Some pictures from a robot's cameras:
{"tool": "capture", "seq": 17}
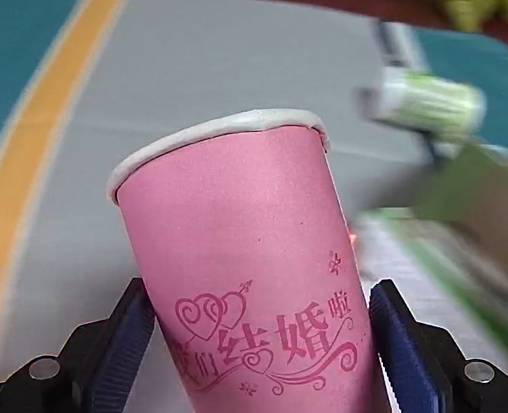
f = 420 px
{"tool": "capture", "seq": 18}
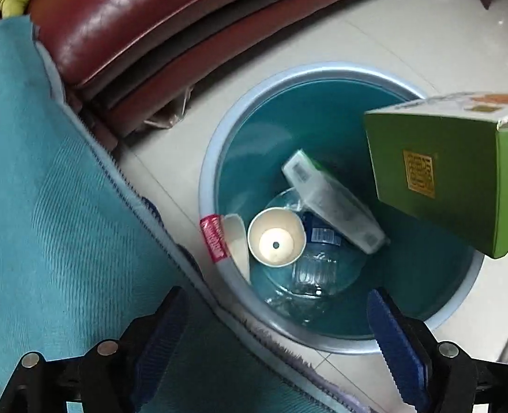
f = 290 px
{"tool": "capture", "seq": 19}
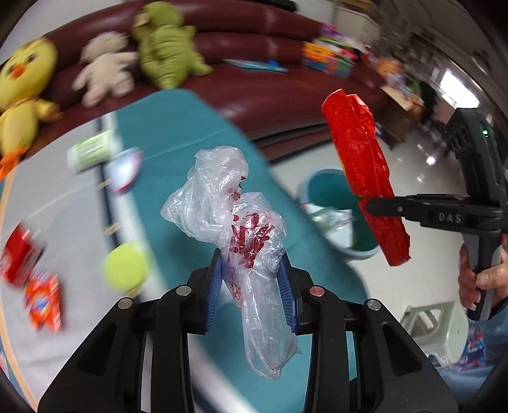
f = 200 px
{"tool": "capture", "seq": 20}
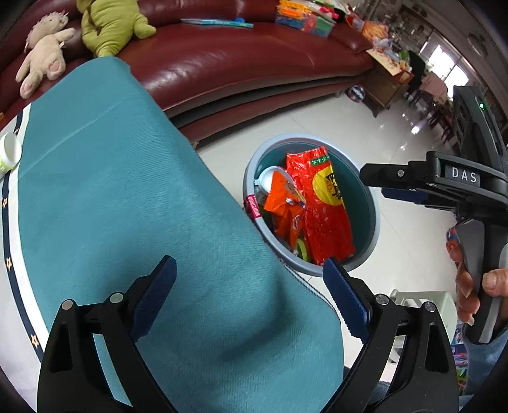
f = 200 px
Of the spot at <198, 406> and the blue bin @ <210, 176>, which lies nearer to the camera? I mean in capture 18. spot at <198, 406>
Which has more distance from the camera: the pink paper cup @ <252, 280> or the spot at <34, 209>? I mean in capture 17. spot at <34, 209>
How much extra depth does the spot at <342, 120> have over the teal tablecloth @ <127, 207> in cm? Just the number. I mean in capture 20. 101.1
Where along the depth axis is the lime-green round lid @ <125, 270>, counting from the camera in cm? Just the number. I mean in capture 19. 18.0
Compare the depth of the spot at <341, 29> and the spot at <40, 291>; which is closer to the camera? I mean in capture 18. spot at <40, 291>
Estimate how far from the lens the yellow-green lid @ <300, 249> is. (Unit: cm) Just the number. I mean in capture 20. 27.5
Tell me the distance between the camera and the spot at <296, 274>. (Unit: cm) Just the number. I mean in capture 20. 19.8
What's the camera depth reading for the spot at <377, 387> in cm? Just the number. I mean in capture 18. 52.6
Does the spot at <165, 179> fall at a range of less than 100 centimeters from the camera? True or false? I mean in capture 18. true
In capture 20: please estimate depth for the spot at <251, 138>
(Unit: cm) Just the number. 86.6
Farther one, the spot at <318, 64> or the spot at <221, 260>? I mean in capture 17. spot at <318, 64>
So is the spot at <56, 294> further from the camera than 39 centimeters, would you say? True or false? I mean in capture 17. false
